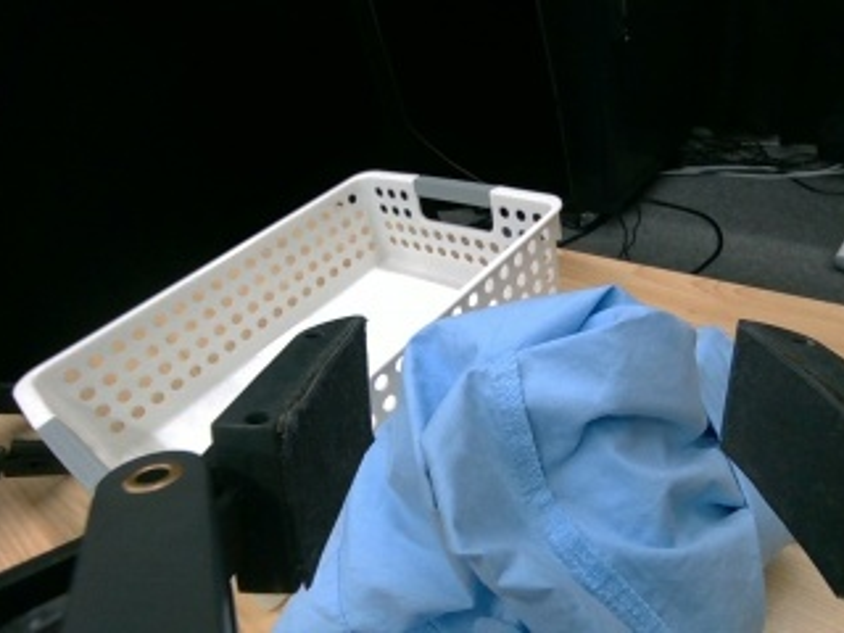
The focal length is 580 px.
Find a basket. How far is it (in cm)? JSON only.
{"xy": [122, 399], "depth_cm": 37.7}
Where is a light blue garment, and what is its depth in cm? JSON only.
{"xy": [549, 512], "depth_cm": 18.9}
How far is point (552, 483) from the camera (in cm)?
19.3
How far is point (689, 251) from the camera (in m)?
1.544
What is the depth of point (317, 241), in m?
0.468
